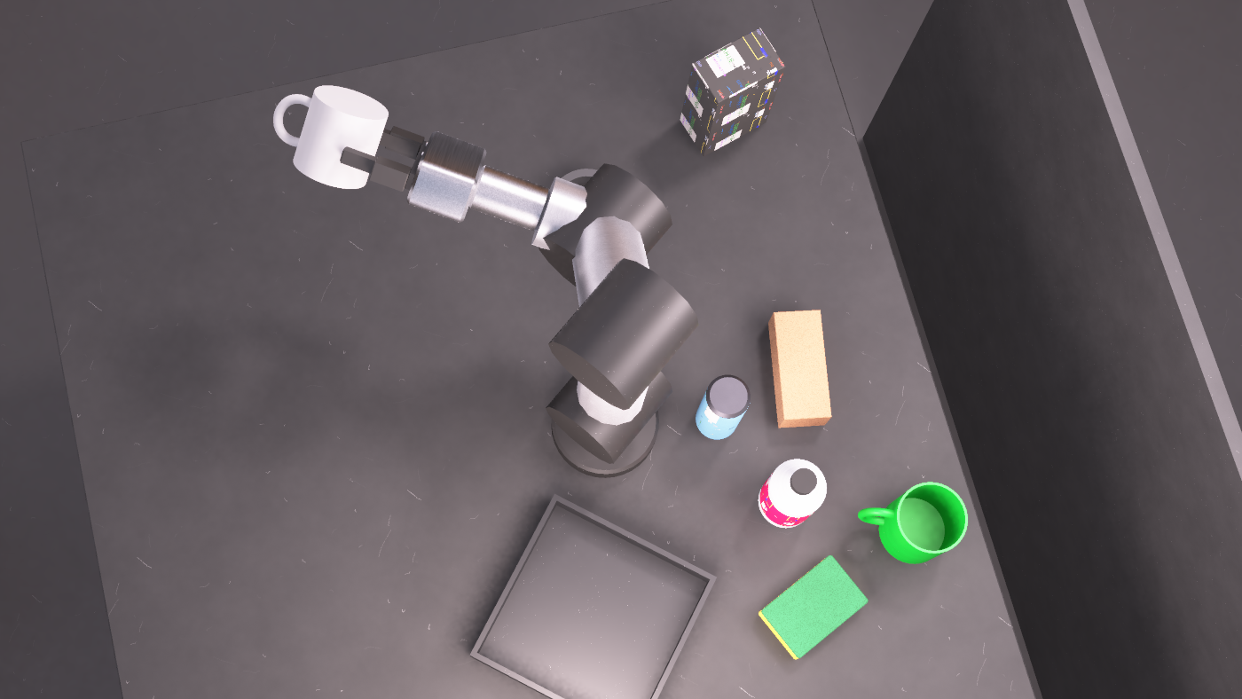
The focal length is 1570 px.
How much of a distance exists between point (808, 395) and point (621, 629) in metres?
0.37

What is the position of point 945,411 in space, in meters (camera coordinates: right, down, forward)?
(0.576, 0.109, 2.780)

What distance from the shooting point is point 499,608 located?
1.86 metres

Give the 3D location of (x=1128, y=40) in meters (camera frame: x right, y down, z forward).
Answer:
(0.968, -0.589, 2.985)

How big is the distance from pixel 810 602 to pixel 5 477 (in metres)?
1.50

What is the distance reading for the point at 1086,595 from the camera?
2.35m

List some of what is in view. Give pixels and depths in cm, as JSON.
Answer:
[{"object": "sponge", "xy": [813, 607], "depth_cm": 189.1}]

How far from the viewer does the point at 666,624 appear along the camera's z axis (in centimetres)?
190.3

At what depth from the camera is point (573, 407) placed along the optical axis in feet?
5.82

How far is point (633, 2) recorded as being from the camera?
9.688 feet

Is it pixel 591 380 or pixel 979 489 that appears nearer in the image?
pixel 591 380

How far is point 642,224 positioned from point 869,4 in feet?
4.87

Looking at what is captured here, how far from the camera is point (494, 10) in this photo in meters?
2.93

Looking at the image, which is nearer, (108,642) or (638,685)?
(638,685)

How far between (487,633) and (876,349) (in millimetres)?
610

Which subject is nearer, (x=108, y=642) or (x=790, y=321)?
(x=790, y=321)

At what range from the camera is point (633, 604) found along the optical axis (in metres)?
1.91

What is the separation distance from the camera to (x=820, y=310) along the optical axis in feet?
6.45
